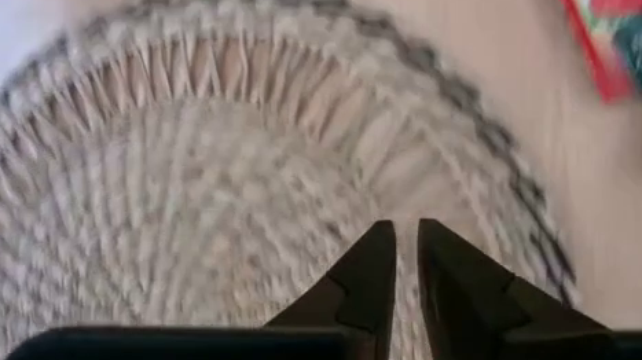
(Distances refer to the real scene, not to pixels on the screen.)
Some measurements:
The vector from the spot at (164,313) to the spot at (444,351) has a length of 16.9 centimeters.
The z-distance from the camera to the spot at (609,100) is 16.1 centimeters.
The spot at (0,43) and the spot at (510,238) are 32.6 centimeters apart.
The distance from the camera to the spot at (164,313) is 22.2 centimeters.
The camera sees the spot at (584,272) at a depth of 15.8 centimeters.
